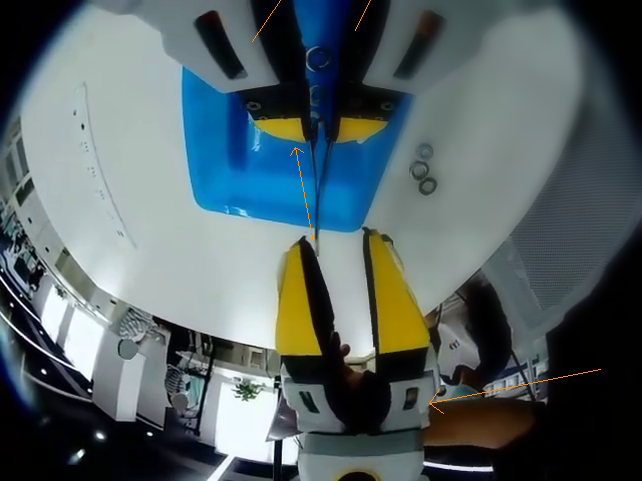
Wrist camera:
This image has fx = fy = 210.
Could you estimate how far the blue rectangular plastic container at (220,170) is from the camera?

~6 in

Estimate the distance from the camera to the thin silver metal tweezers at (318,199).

~6 in

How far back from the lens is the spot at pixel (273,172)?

~7 in

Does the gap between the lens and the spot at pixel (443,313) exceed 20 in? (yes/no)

Yes

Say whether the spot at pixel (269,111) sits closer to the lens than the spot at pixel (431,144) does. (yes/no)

Yes

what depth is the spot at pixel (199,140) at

~4 in

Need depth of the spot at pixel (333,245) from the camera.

~9 in

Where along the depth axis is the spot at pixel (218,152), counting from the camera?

~5 in

